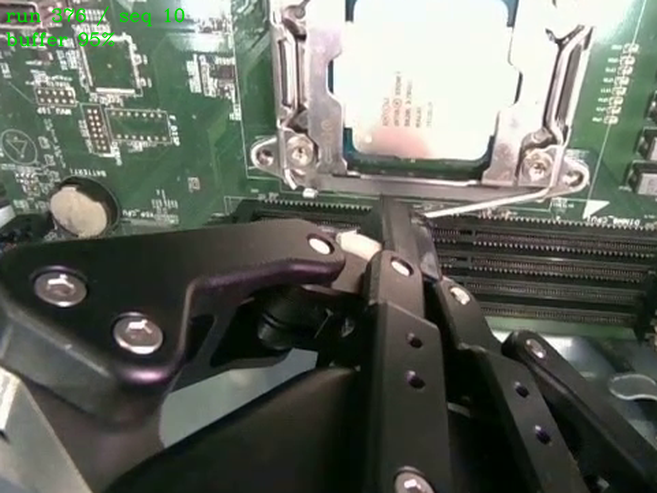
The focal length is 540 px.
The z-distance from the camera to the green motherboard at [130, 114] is 174 mm.
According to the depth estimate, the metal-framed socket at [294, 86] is 154 mm from the camera.
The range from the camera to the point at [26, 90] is 175 mm.
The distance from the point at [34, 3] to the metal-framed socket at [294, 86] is 70 mm.
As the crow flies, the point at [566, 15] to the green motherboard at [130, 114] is 129 mm.
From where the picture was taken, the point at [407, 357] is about 87 mm away.
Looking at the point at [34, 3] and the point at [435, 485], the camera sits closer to the point at [435, 485].
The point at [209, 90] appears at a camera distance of 165 mm.
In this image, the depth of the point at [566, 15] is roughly 133 mm.
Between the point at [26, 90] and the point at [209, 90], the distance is 60 mm.
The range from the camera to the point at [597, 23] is 135 mm.
